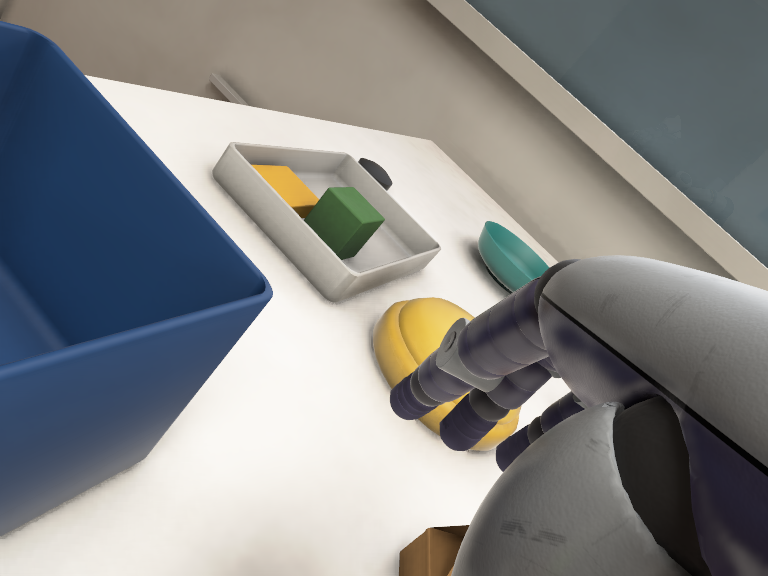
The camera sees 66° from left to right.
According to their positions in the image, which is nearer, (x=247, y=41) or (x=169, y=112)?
(x=169, y=112)

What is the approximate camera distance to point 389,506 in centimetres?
34.7

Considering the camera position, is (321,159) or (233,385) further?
(321,159)

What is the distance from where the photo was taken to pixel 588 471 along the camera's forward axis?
3.01 inches

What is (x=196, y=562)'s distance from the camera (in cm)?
24.6

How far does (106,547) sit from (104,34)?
72.88 inches

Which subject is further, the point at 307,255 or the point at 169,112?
the point at 169,112

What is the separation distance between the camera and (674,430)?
0.07 meters

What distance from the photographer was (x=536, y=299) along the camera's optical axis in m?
0.14

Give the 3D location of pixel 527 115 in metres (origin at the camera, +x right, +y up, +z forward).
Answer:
(0.312, 0.375, 1.272)

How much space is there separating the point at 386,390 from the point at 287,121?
43.1 centimetres

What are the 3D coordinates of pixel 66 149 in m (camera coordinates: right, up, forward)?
(-0.138, 0.060, 0.255)

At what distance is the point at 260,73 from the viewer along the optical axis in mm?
1524

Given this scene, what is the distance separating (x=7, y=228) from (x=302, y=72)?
1301mm

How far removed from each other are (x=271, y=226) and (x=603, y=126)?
89.2cm

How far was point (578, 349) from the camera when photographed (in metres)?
0.10

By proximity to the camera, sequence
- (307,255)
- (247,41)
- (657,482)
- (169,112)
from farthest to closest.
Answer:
1. (247,41)
2. (169,112)
3. (307,255)
4. (657,482)

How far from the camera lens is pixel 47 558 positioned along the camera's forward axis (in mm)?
211

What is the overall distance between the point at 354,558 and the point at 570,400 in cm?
16.7

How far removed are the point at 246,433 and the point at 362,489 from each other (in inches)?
3.06

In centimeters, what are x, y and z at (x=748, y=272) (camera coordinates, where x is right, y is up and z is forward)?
(67.9, 2.9, 109.2)

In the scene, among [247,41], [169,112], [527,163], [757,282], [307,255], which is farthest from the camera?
[247,41]

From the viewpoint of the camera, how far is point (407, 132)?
138.9 cm
